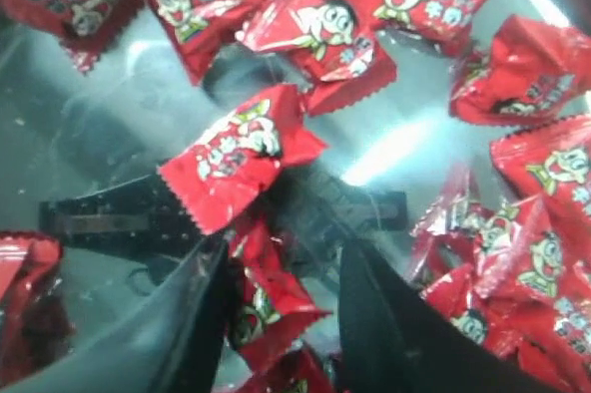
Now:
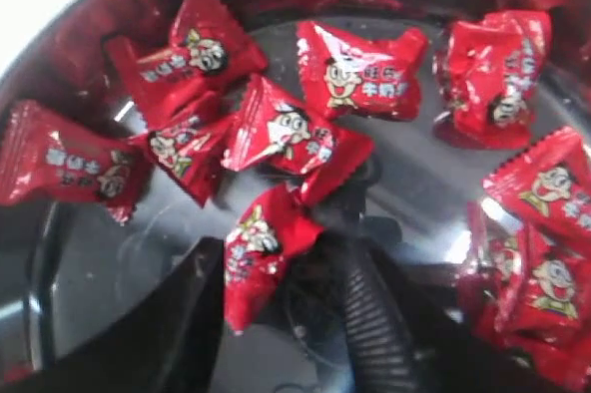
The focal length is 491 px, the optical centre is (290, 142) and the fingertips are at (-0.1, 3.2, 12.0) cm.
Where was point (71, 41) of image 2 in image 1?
out of view
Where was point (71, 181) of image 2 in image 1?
out of view
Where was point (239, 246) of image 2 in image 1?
[231, 139]
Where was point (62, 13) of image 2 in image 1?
out of view
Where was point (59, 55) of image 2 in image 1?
out of view
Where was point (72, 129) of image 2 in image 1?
out of view
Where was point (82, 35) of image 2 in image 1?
out of view
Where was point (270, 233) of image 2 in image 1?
[273, 134]
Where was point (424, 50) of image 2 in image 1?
out of view
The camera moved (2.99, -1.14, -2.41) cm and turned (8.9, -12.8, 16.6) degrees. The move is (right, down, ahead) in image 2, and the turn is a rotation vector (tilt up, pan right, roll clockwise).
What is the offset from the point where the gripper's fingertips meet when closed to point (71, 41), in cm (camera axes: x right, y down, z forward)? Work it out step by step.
Same point in image 1: out of view, so can't triangulate
Estimated depth ≈ 13.4 cm
Right of the camera = (x - centre x) · depth / focal length = (71 - 290) · 13.4 / 491 = -6.0 cm
Down from the camera = (y - centre y) · depth / focal length = (41 - 142) · 13.4 / 491 = -2.8 cm
Offset = (right, down, depth) - fingertips = (-6.0, -2.8, 13.4) - (-0.1, 3.2, 12.0) = (-5.9, -6.0, 1.4) cm
Would closing now pinch that exact spot? no
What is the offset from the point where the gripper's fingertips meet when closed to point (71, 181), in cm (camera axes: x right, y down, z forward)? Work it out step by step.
Same point in image 1: out of view, so can't triangulate
Estimated depth ≈ 14.2 cm
Right of the camera = (x - centre x) · depth / focal length = (71 - 290) · 14.2 / 491 = -6.3 cm
Down from the camera = (y - centre y) · depth / focal length = (181 - 142) · 14.2 / 491 = 1.1 cm
Offset = (right, down, depth) - fingertips = (-6.3, 1.1, 14.2) - (-0.1, 3.2, 12.0) = (-6.2, -2.1, 2.2) cm
Would closing now pinch that exact spot? no
